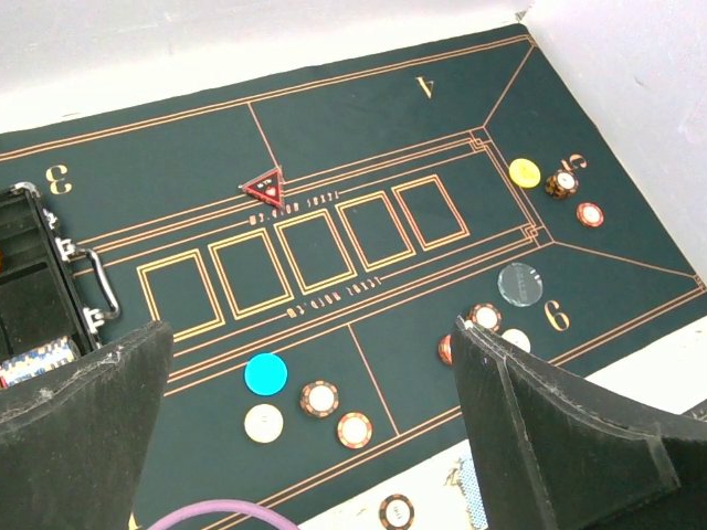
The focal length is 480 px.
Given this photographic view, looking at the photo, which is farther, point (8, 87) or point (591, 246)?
point (591, 246)

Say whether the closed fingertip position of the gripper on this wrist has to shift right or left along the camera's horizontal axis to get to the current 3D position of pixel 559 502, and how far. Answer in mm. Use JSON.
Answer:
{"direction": "right", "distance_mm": 48}

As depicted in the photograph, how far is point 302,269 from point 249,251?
7.4cm

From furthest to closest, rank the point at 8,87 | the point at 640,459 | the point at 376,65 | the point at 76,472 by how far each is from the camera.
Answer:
the point at 376,65
the point at 8,87
the point at 76,472
the point at 640,459

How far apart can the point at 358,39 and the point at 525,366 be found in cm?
79.3

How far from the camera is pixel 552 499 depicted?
86 mm

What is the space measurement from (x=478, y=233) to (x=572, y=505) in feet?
2.140

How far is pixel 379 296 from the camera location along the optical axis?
0.640 m

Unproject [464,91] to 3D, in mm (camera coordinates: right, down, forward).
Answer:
(186, -293, 813)

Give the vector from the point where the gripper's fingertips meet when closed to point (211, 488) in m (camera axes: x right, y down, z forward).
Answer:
(-0.144, 0.225, 0.366)

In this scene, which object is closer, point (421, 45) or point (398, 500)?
point (398, 500)

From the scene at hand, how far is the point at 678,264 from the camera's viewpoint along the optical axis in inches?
29.94

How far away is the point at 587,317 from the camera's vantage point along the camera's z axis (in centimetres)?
69.1

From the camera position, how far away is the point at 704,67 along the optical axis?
2.292 ft

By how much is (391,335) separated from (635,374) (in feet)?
1.157

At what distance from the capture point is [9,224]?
1.832ft

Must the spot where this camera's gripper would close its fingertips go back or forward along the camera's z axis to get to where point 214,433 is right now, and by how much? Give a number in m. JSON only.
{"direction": "forward", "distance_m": 0.388}

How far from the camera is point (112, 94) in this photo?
0.667 metres

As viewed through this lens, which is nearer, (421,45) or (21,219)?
(21,219)

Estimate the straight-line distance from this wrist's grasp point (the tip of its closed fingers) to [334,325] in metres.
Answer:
0.468

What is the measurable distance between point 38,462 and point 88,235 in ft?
1.950

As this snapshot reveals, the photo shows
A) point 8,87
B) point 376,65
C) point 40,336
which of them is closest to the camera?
point 40,336

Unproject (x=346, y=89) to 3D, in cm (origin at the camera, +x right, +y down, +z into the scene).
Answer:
(-1.2, -27.9, 76.4)

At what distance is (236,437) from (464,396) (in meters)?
0.462

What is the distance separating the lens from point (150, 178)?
641 millimetres

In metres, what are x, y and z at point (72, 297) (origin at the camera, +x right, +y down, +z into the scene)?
(-0.317, 0.037, 0.525)

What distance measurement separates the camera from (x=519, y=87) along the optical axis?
841 millimetres
